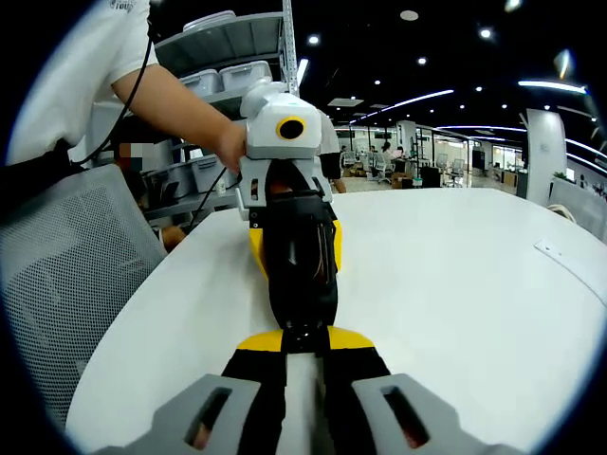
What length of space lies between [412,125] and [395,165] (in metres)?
1.767

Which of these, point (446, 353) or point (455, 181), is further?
point (455, 181)

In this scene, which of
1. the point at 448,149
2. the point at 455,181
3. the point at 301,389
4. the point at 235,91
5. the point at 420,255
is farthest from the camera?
the point at 448,149

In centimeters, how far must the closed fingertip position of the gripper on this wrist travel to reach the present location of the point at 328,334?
3.1

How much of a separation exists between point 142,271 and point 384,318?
0.302 meters

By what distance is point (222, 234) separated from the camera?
12.88 inches

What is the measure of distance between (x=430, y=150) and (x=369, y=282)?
6204 mm

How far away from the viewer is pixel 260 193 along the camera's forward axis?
185mm

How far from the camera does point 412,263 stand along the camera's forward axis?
19.3 cm

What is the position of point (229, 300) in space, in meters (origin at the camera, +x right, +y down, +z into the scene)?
(-0.070, 0.059, 0.165)

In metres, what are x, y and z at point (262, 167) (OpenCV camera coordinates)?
(-0.046, -0.071, 0.198)

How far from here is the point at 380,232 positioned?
274mm

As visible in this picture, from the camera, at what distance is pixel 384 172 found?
4.545 m

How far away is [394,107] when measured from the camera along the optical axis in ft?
14.322

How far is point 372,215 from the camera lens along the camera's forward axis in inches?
13.76

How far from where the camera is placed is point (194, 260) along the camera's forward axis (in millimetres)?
242

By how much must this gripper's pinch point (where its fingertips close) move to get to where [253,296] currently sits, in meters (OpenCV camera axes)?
(-0.051, -0.007, 0.043)

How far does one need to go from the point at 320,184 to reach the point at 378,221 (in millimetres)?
156

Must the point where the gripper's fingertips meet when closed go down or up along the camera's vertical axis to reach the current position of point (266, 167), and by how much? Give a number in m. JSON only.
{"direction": "up", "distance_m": 0.133}

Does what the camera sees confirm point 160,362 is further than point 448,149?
No

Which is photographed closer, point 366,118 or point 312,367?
point 312,367

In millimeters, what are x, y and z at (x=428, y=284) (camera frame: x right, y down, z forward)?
(111, 46, 155)

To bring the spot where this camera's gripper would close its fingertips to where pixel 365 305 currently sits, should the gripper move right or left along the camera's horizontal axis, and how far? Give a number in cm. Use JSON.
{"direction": "right", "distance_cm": 4.2}

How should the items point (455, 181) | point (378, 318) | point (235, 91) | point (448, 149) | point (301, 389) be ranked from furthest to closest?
point (448, 149), point (455, 181), point (235, 91), point (378, 318), point (301, 389)

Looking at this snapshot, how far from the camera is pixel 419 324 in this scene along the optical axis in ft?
0.382

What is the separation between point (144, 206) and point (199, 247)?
3.907ft

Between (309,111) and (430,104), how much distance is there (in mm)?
6058
